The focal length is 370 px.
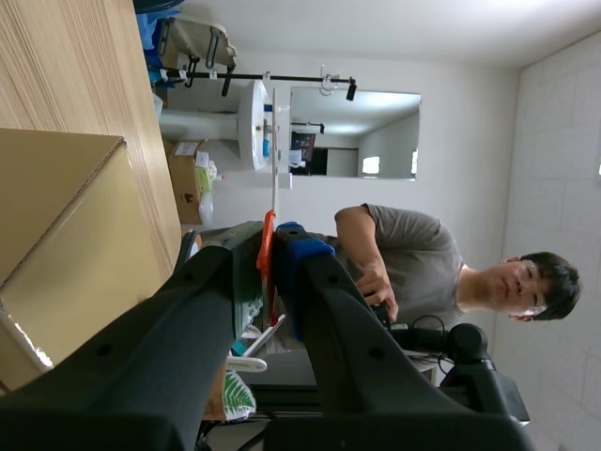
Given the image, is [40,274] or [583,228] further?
[583,228]

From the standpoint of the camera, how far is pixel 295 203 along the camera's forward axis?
8.154ft

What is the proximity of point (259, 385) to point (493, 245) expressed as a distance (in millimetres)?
2204

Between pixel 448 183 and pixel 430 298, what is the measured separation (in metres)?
1.636

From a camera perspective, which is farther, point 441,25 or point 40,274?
point 441,25

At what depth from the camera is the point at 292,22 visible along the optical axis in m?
1.887

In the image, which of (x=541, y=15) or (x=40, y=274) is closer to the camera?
(x=40, y=274)

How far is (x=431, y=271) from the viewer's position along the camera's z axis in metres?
1.027

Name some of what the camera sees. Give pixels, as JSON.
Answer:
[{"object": "thin orange strip", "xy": [267, 262]}]

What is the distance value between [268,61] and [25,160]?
94.65 inches

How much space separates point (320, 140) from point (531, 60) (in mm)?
1397

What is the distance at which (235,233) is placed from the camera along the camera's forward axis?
0.113m

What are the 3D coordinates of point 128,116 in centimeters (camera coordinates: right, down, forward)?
(-19.9, -12.0, 40.7)

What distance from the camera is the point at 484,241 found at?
253.2 cm

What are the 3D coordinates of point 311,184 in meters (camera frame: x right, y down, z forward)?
(0.035, -0.260, 2.477)

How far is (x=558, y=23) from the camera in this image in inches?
69.84

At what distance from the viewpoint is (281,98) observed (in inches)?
94.29

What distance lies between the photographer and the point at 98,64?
33.8 centimetres
